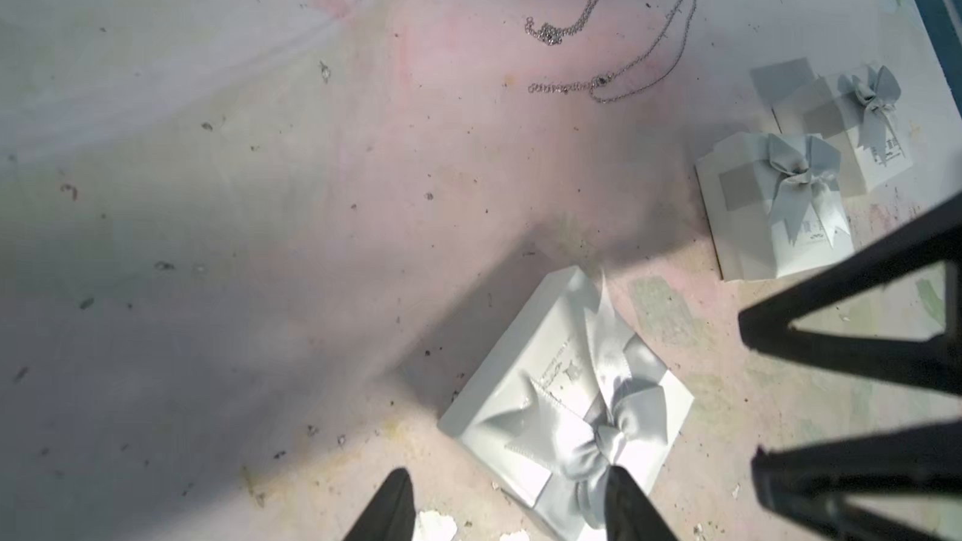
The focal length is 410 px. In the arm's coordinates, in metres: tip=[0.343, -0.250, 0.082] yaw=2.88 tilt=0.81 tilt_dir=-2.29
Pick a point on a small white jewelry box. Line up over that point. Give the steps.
Small white jewelry box: pixel (524, 386)
Spot straight below the gripper: (457, 440)
Gap right in the image ≈ 0.022 m
Gap up in the image ≈ 0.014 m
Image right, in the arm's axes = (cos(yaw), sin(yaw)) = (cos(2.88), sin(2.88)) = (-0.966, 0.259)
Image up, in the arm's axes = (-sin(yaw), cos(yaw)) = (-0.259, -0.966)
Move = gap right · image right + gap up · image up = 0.022 · (-0.966, 0.259) + 0.014 · (-0.259, -0.966) = (-0.025, -0.008) m
New position = tip + move = (0.343, -0.250) + (-0.025, -0.008) = (0.318, -0.258) m
Distance to move = √((-0.025)² + (-0.008)²) = 0.026 m
Lined up already (within 0.02 m)? 0.026 ≥ 0.02, so no
